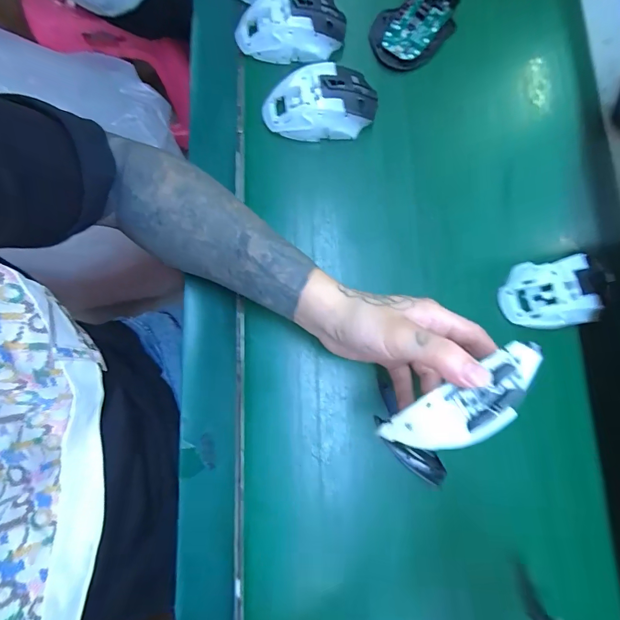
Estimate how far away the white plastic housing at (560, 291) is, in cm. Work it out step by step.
Edge pixels: (496, 299), (609, 280)
Physical size ≈ 11.0 cm
Apparent size = √((609 - 496)² + (299 - 280)²) = 115 px
Focal length ≈ 370 px
Distance = focal length · physical size / apparent size = 370 · 11.0 / 115 = 35.4 cm
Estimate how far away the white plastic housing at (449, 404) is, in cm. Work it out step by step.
Edge pixels: (386, 440), (540, 347)
Physical size ≈ 10.8 cm
Apparent size = √((540 - 386)² + (440 - 347)²) = 180 px
Distance = focal length · physical size / apparent size = 370 · 10.8 / 180 = 22.2 cm
